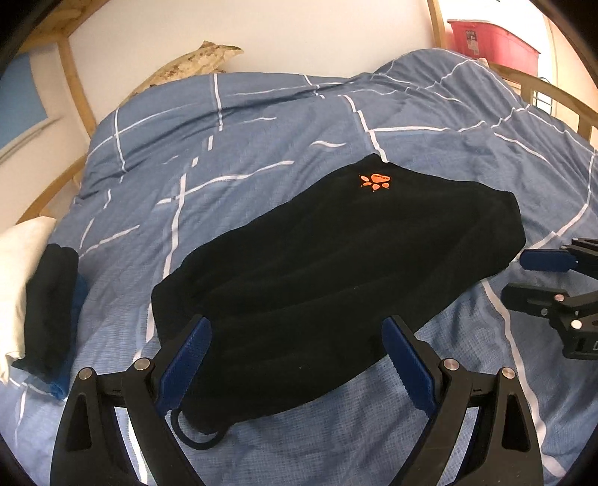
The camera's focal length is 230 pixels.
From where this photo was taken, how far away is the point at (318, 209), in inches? 8.5 inches.
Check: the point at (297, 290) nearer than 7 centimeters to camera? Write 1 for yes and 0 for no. 0
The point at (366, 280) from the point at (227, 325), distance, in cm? 10.1 centimeters.
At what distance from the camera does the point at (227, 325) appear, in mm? 146 millimeters.
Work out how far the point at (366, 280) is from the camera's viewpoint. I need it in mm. 156 millimeters.
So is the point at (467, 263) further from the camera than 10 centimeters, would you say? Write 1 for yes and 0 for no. 1
